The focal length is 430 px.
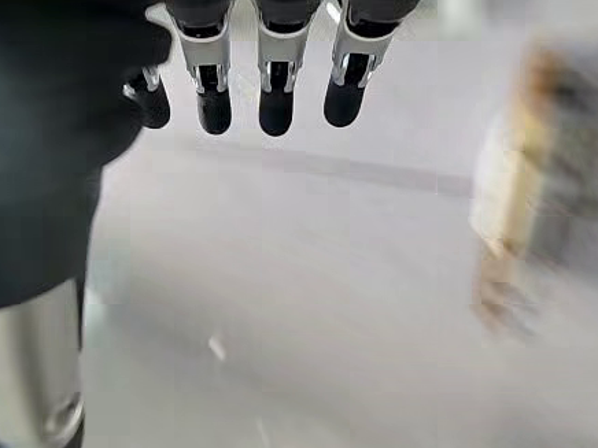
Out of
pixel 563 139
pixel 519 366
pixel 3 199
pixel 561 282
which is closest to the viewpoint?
pixel 3 199

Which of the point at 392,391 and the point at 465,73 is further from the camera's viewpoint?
the point at 392,391

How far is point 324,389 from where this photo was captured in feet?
3.719

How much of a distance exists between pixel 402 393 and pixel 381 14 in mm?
978

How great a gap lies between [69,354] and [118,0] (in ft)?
0.343

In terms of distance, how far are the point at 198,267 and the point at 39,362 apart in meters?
0.946

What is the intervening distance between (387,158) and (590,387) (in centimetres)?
46.9

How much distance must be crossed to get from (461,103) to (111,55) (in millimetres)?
549

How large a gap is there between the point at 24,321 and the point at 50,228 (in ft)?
0.134

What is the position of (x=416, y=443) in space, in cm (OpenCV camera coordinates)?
(26.8, 51.1, 107.4)

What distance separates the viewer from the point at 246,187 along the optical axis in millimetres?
795

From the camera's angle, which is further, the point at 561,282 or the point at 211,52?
the point at 561,282

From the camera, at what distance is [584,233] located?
57.2 centimetres

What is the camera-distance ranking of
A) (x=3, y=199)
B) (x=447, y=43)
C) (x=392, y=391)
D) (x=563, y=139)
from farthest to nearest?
(x=392, y=391) > (x=447, y=43) > (x=563, y=139) > (x=3, y=199)

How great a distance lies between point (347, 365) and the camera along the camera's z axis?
3.302 feet

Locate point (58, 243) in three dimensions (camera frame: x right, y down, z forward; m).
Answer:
(-0.047, 0.004, 0.079)

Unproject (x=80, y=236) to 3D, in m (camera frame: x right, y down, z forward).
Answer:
(-0.045, 0.003, 0.084)

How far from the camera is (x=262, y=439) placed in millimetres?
1116

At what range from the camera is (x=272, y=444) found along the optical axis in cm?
111.0

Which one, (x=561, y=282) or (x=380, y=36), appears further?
(x=561, y=282)

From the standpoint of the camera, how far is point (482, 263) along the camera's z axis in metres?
0.668

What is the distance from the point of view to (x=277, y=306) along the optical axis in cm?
99.5

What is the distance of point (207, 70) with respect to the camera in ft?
0.616
